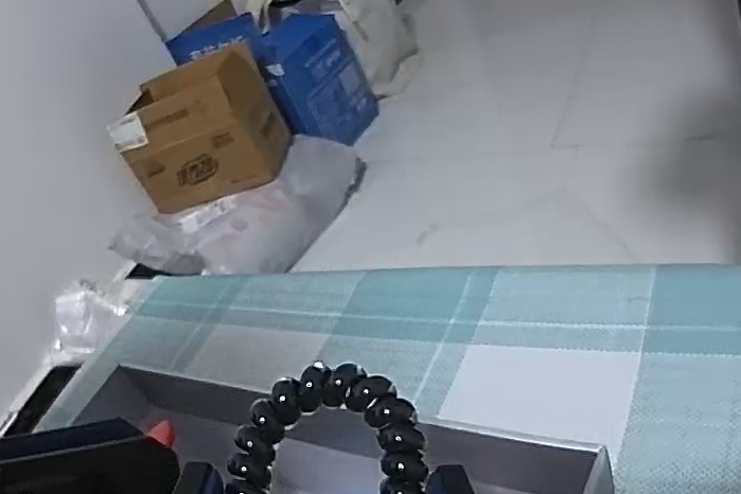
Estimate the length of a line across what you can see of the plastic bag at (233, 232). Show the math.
Real span ≈ 42.2 cm
Edge pixels: (159, 269), (359, 171)
Span in pixels = sqrt((359 - 159)^2 + (269 - 171)^2) = 223 px
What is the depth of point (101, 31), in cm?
117.8
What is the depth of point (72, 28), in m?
1.123
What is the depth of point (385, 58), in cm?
151.7
